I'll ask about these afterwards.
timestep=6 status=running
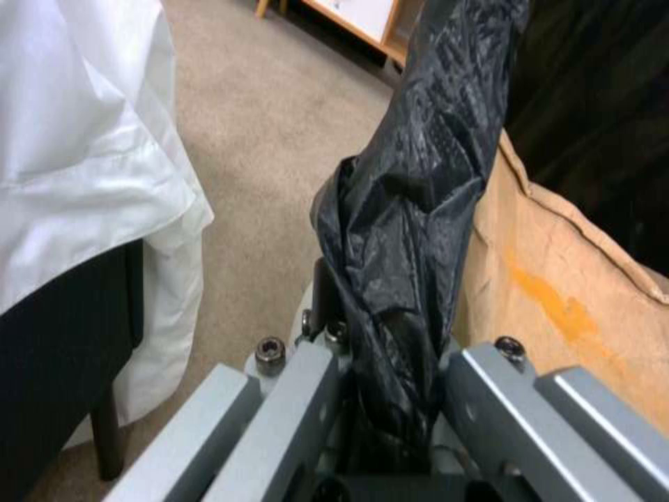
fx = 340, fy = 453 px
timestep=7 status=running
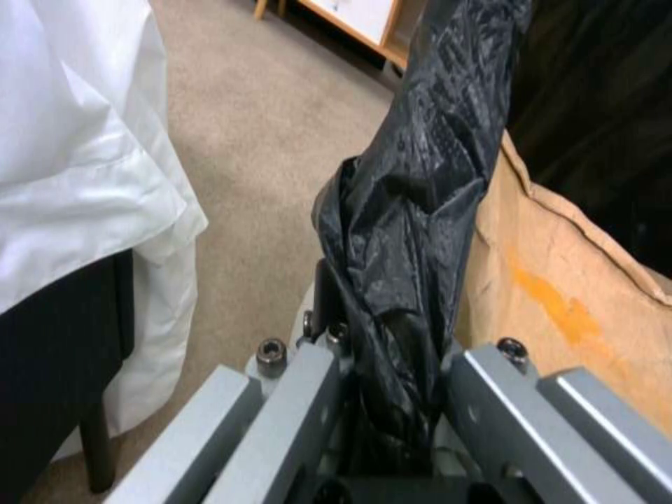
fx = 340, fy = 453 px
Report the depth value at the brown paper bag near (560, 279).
144 mm or so.
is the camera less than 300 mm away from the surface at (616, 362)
Yes
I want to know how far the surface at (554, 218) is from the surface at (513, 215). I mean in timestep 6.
The distance is about 21 mm.
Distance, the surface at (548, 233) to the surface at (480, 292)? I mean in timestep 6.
Around 44 mm, point to point.
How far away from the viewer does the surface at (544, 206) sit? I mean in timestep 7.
Roughly 152 mm from the viewpoint.
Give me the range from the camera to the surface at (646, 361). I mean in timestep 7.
It's roughly 135 mm from the lens.
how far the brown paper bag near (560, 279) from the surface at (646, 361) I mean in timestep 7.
I get 38 mm.
